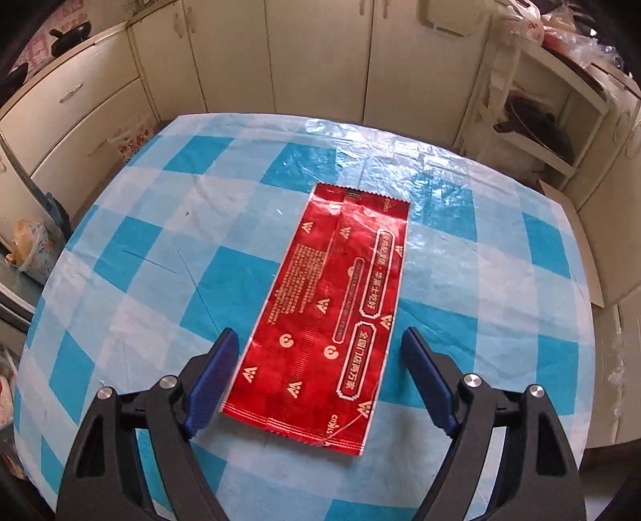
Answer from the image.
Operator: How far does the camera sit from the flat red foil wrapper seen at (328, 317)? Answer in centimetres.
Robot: I'd estimate 12cm.
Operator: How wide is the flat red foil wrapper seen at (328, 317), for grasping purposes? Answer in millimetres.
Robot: The flat red foil wrapper seen at (328, 317): about 66mm.
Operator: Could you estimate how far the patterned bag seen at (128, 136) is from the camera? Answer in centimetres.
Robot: It's 64cm away.
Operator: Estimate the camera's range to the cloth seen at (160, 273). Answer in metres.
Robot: Estimated at 0.13m.
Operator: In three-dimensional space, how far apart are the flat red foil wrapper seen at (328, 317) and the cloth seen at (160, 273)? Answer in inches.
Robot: Best guess: 4in.
